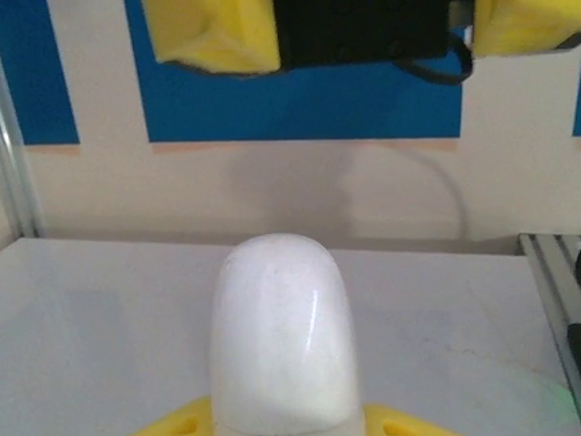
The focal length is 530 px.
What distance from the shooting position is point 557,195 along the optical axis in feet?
2.120

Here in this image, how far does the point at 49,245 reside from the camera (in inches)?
29.79

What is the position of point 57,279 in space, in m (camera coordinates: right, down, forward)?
(-0.289, 0.077, 0.656)

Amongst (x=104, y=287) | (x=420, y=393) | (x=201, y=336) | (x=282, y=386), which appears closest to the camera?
(x=282, y=386)

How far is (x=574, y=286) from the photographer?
0.547 metres

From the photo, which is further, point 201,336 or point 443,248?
point 443,248

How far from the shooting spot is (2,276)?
2.216 feet

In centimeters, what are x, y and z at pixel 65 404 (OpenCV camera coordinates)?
(-19.0, 15.7, 44.1)

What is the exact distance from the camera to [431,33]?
16.6cm

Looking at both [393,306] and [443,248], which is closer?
[393,306]

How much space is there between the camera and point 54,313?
22.94 inches

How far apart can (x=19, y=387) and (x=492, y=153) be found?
566 mm

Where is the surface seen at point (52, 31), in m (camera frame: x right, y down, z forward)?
(-0.322, -0.252, 0.724)

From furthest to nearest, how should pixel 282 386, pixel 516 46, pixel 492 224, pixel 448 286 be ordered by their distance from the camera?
pixel 492 224 > pixel 448 286 > pixel 516 46 > pixel 282 386

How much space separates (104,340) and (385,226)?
380 mm

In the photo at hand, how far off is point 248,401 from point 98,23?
2.436 ft

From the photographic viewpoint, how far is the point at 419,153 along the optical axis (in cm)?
66.7

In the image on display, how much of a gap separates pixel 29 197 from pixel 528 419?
0.749 metres

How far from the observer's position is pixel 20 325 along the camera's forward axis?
564 mm

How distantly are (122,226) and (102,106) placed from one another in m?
0.181

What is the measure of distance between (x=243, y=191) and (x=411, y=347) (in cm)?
35.3

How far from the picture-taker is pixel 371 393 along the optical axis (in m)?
0.425

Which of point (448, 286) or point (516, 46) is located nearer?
point (516, 46)
